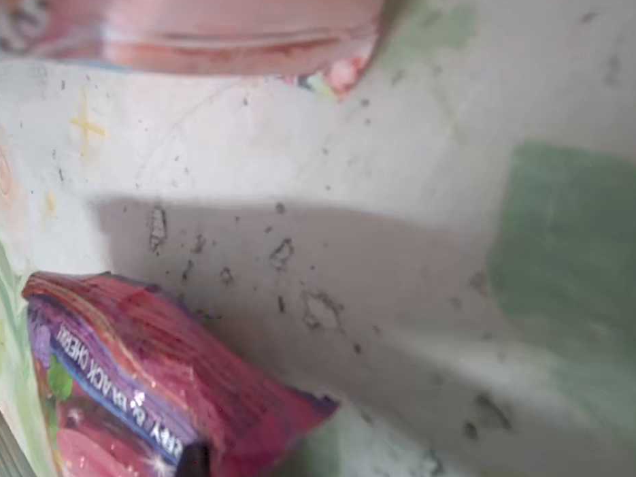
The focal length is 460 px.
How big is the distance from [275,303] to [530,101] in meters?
0.070

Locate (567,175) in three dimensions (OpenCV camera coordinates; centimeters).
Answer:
(3.4, -0.9, 7.6)

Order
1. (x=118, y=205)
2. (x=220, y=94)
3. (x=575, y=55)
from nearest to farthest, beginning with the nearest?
1. (x=575, y=55)
2. (x=220, y=94)
3. (x=118, y=205)

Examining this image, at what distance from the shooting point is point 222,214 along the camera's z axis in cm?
12.4

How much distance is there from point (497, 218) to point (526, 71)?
0.84 inches

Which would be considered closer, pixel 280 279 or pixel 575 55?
pixel 575 55

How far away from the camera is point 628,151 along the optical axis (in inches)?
2.81

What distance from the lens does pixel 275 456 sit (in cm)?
8.6

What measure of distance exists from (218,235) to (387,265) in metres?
0.052

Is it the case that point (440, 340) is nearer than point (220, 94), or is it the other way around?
point (440, 340)

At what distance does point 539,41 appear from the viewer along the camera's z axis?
7.3cm

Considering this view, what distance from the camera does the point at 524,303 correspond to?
8.4 cm

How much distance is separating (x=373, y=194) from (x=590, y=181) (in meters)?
0.034

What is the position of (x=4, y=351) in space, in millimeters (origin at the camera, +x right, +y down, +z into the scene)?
(-250, 86, 326)

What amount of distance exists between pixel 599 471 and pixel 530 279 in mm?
27

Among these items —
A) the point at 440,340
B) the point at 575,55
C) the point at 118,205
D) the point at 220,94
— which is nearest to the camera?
the point at 575,55

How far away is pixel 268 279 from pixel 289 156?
0.102ft

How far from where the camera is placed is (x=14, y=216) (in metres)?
0.248

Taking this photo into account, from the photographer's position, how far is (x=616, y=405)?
7.9cm

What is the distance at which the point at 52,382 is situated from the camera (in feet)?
0.397

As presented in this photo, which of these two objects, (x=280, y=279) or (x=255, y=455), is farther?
(x=280, y=279)

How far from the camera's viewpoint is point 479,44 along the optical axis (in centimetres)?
7.8

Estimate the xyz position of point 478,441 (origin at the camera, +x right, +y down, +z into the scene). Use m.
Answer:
(0.027, 0.033, 0.093)
